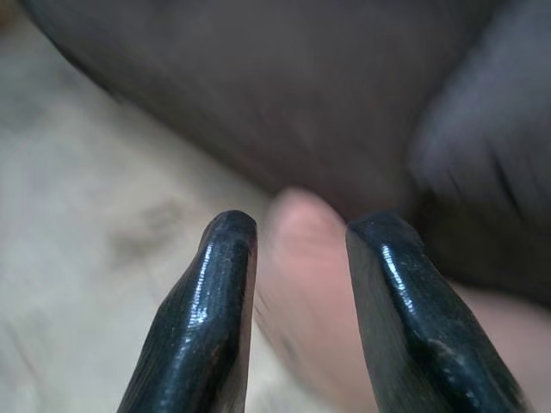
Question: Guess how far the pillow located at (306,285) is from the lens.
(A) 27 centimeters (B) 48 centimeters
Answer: (B)

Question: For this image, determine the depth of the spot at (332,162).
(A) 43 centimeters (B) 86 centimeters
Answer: (A)

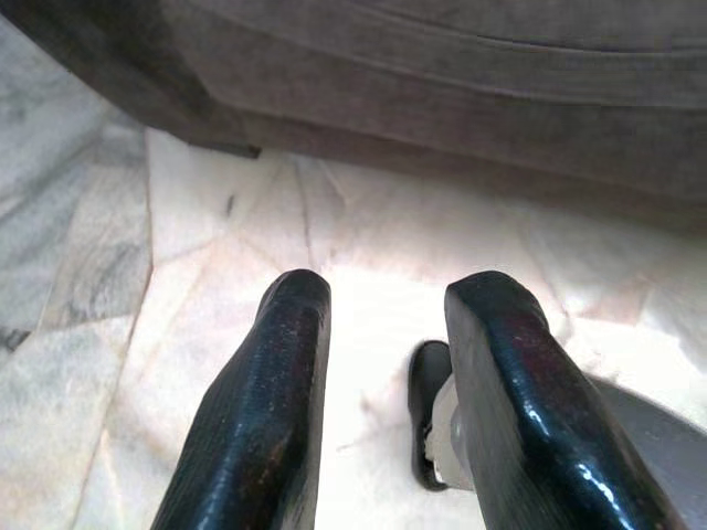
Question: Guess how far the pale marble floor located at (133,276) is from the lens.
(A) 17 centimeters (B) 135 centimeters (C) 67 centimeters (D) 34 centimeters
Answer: (C)

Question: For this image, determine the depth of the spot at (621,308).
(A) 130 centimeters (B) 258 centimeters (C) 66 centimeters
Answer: (C)

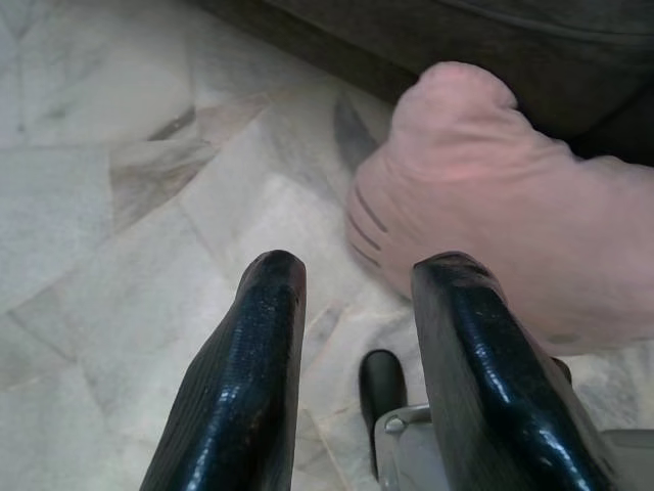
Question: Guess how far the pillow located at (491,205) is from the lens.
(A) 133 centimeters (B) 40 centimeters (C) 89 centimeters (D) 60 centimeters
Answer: (B)

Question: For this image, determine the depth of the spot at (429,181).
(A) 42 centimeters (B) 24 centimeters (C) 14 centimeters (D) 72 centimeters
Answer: (A)

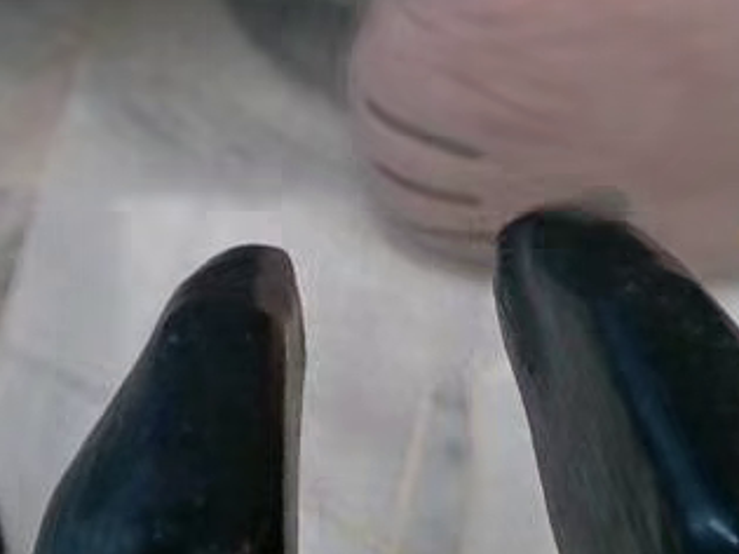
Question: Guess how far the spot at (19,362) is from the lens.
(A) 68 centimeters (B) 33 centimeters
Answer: (A)

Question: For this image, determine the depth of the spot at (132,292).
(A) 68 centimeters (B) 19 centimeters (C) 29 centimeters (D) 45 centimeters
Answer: (A)

